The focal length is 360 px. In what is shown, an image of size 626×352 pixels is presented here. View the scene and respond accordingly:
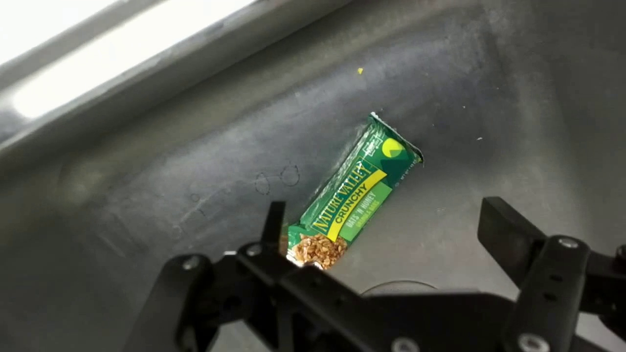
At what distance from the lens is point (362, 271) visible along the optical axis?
30.5cm

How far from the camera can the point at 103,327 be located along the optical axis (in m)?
0.24

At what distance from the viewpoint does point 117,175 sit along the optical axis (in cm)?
26.8

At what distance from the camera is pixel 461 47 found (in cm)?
24.9

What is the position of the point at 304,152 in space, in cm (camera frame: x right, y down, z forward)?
(-0.8, -1.8, 27.0)

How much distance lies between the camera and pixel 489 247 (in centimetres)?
15.4

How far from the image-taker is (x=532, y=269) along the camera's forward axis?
0.10m

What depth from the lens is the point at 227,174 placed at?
0.900 feet

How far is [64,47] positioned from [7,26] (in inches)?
1.43

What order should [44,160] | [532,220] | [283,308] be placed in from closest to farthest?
[283,308] → [44,160] → [532,220]

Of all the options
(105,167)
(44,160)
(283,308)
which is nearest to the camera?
(283,308)

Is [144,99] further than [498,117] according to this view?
No

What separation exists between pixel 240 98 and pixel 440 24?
0.480ft

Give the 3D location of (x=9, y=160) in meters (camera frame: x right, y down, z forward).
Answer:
(-0.145, -0.008, 0.171)

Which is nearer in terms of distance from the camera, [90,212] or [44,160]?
[44,160]

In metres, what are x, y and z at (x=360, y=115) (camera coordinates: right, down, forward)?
(0.033, -0.045, 0.262)

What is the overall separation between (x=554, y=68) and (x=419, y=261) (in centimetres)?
17.5

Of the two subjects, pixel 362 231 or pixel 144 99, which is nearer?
pixel 144 99

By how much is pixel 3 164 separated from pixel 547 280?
22.6 cm

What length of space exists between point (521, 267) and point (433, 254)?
6.90 inches

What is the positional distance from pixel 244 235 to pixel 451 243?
0.17 m

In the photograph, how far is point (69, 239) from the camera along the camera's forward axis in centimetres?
24.3

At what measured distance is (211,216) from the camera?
285 millimetres
